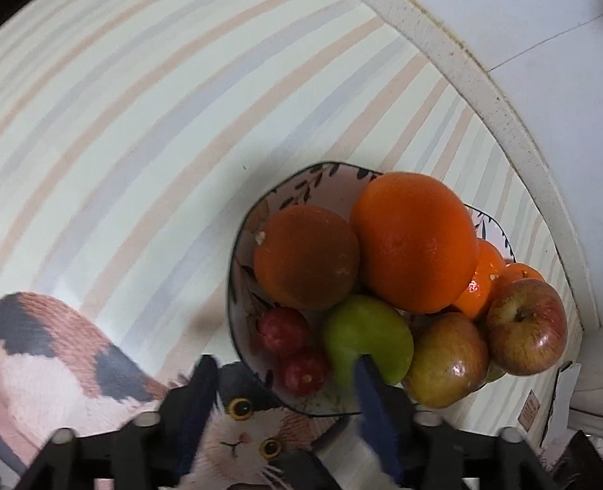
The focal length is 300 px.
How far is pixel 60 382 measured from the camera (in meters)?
0.129

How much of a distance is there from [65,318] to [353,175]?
7.96 inches

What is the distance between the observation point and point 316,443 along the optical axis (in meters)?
0.184

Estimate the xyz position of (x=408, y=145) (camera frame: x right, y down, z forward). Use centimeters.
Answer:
(9.5, -8.9, 24.5)

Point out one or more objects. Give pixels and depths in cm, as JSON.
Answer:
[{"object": "dull brownish-orange round fruit", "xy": [307, 258], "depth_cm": 13.1}, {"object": "patterned ceramic bowl", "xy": [246, 262], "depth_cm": 15.9}, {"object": "green apple", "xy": [366, 336], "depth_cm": 14.5}, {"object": "calico cat", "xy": [65, 365], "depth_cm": 13.3}]

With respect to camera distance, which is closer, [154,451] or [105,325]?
[154,451]

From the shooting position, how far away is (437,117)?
10.48 inches

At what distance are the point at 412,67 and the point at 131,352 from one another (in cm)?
35.6

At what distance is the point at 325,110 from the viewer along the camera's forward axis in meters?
0.219

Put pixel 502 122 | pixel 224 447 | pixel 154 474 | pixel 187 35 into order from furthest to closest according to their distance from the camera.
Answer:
pixel 502 122 > pixel 187 35 > pixel 224 447 > pixel 154 474

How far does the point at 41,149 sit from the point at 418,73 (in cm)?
34.4

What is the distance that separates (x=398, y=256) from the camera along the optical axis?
0.142m

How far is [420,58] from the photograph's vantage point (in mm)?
274

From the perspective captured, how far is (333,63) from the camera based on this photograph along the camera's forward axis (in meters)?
0.229

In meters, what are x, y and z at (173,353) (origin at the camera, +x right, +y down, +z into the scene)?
(-0.077, 0.064, 0.160)

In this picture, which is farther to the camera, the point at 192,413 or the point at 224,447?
the point at 224,447

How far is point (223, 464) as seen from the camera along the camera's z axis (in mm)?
158

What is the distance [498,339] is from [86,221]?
266 millimetres
